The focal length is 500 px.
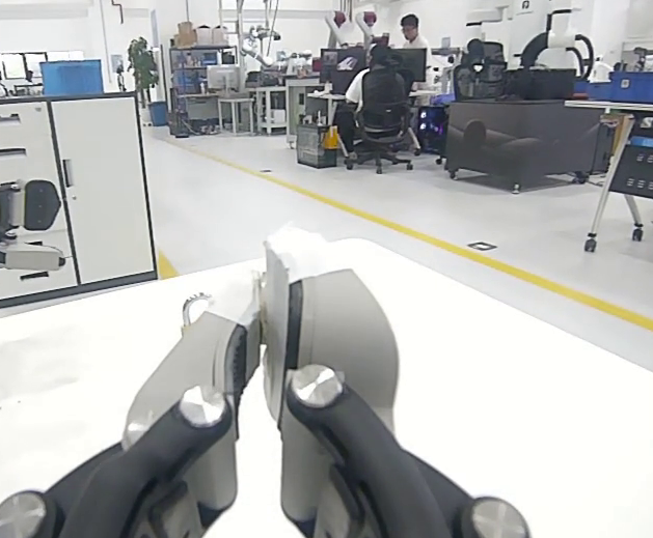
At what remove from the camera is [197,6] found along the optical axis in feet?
16.485

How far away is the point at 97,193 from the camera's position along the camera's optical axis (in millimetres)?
2229

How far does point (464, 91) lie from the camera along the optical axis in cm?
498.3

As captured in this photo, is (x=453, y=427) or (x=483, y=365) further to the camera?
(x=483, y=365)

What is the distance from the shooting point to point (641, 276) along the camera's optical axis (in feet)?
8.403

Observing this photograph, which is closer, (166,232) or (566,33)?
(166,232)

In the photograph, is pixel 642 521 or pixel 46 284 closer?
pixel 642 521

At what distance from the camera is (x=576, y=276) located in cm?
255.6

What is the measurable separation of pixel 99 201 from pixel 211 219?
50.44 inches

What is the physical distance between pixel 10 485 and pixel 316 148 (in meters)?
5.573

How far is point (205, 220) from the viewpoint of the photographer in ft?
11.466

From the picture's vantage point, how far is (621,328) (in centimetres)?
208.2

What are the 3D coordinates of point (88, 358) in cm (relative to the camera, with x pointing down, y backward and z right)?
(9.5, -48.3, -24.6)

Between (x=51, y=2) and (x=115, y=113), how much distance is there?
18.137ft

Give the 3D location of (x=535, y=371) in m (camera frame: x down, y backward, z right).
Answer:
(0.094, -0.484, 0.189)

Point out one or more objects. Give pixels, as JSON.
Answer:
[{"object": "padlock", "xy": [194, 306]}]

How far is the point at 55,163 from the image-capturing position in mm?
2059

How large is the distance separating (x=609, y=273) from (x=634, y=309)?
16.36 inches
